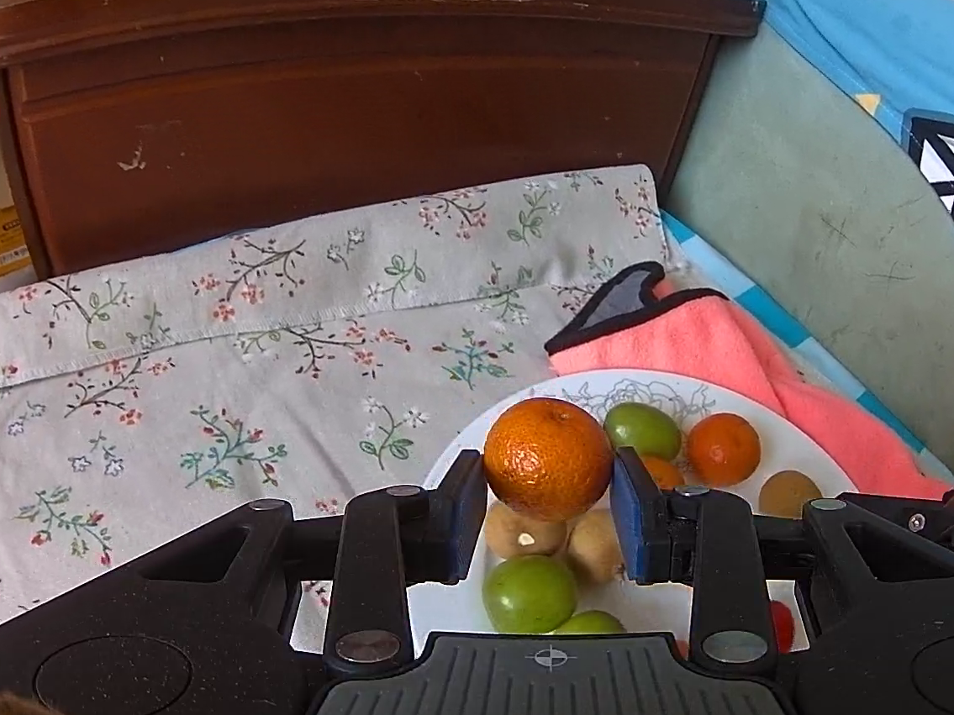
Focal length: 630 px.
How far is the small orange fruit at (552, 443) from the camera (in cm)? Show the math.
Physical size ≈ 2.8 cm
Opposite edges: (529, 515), (567, 401)
Size in the image = √((567 − 529)² + (515 − 401)²) = 120 px
Depth = focal length × physical size ÷ size in the image = 630 × 2.8 ÷ 120 = 14.7 cm
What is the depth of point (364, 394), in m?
0.28
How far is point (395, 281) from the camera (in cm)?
33.3
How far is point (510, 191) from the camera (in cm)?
37.3
